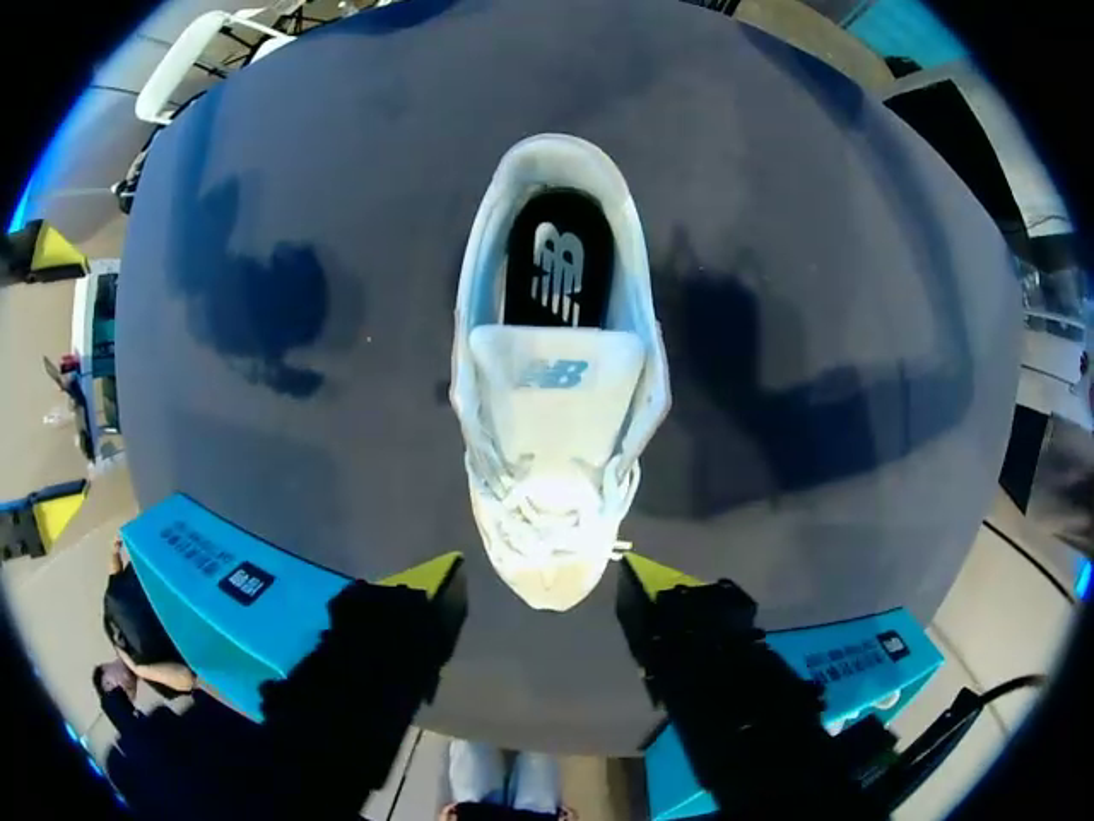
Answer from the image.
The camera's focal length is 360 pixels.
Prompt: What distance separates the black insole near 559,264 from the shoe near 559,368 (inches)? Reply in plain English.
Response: The segment joining the black insole near 559,264 and the shoe near 559,368 has a length of 3.3 inches.

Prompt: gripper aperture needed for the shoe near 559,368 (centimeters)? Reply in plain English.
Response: The breadth of the shoe near 559,368 is about 9.1 centimeters.

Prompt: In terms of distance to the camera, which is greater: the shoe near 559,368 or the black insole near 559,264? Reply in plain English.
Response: Out of the shoe near 559,368 and the black insole near 559,264, the one further from the camera is the black insole.

